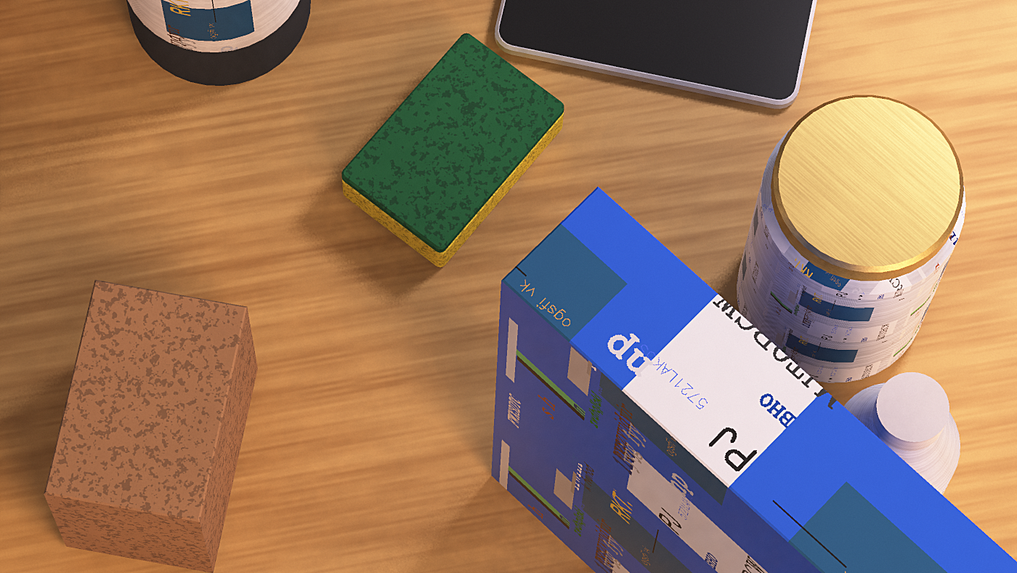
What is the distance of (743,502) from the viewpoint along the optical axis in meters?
1.207

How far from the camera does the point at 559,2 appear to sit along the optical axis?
1.557 meters

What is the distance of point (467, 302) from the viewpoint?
1514mm

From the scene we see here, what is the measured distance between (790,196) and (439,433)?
0.219 m

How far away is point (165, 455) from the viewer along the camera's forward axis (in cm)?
139.3

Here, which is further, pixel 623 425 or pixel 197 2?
pixel 197 2

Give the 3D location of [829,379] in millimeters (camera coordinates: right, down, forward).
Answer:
(148, 43, 1493)

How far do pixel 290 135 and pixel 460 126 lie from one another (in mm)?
85

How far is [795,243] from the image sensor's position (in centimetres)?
137.6

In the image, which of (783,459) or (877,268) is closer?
(783,459)

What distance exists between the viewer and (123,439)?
1395 mm

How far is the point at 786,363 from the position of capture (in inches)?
48.19

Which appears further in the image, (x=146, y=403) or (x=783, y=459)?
(x=146, y=403)

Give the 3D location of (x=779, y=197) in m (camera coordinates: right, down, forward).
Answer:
(0.115, -0.038, 1.375)

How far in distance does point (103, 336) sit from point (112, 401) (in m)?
0.030

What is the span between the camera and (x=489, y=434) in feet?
4.895

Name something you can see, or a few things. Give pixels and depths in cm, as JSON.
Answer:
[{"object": "box", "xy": [152, 426], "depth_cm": 139.8}, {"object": "jar", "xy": [851, 235], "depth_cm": 136.9}]
